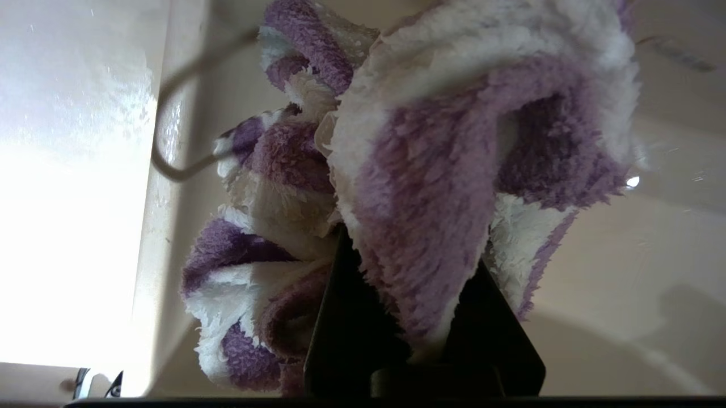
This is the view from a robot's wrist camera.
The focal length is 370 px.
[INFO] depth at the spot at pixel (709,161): 375 millimetres
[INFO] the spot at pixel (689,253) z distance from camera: 404 millimetres
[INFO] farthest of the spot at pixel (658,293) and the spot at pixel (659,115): The spot at pixel (658,293)
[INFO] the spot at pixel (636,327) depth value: 418 millimetres
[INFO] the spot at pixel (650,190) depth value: 380 millimetres
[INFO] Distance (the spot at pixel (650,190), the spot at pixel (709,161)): 63 millimetres
